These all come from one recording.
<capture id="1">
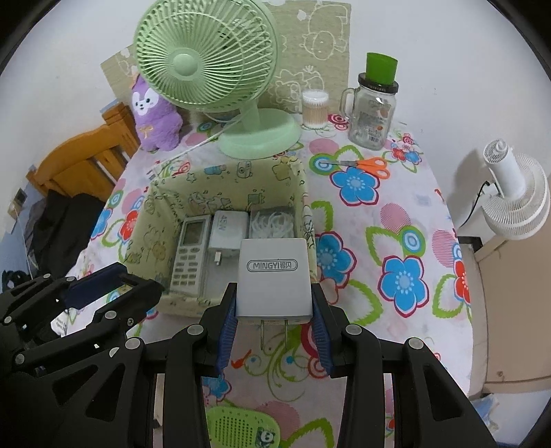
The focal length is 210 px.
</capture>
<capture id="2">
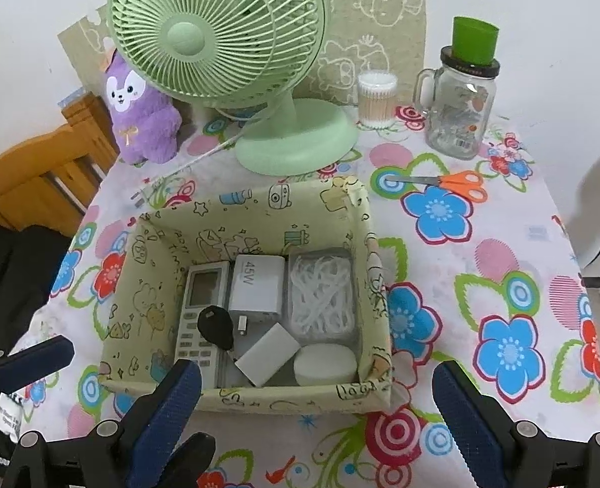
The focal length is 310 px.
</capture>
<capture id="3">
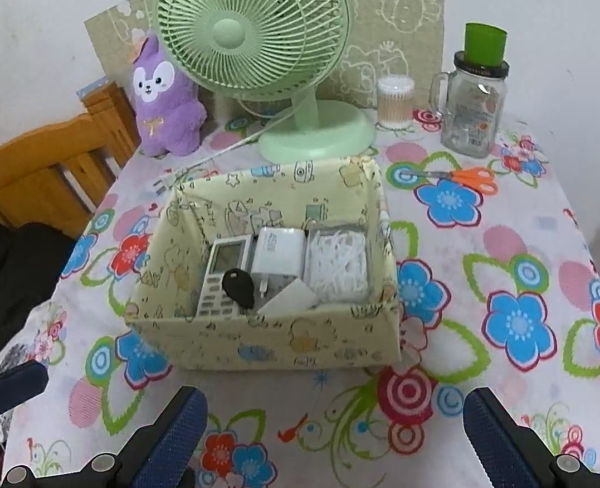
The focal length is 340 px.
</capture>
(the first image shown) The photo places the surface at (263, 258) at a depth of 11cm.
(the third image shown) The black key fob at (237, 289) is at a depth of 30cm.
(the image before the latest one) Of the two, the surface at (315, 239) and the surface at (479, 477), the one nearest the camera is the surface at (479, 477).
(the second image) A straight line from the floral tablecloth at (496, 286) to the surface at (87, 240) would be 55cm long.
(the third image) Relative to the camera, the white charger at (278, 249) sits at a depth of 33cm.
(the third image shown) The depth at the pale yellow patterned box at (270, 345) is 23cm.
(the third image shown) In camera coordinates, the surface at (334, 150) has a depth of 46cm.
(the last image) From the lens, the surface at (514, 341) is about 26cm away.
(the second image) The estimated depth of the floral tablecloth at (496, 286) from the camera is 26cm.
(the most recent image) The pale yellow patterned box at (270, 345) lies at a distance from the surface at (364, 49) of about 47cm.
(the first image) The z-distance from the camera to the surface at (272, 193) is 26cm.
